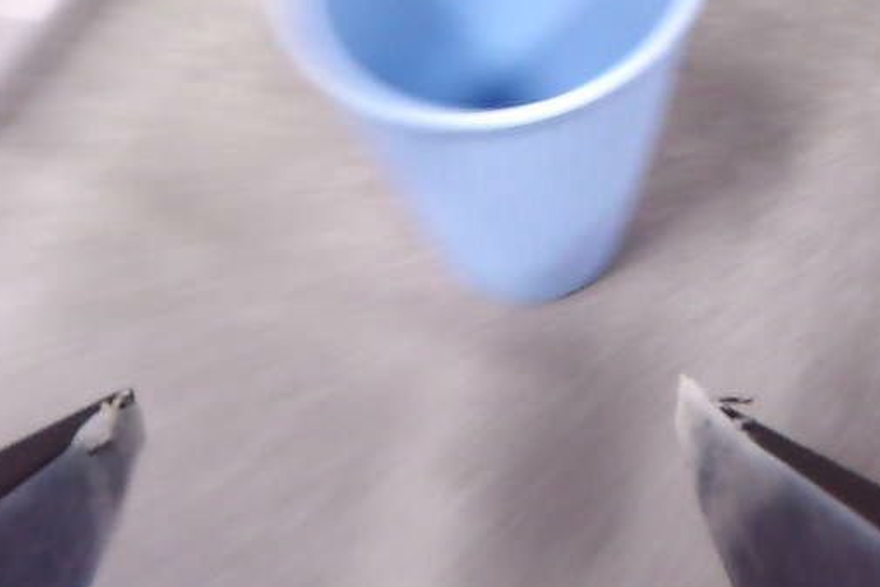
[request] Which way is the cup at (532, 186) from the hand, and how far along each of the hand's axes? Reply in plain English.
[reply] To land the fingertips on the cup at (532, 186), translate the gripper 2.5 centimetres to the right, 2.7 centimetres up and 4.5 centimetres forward.
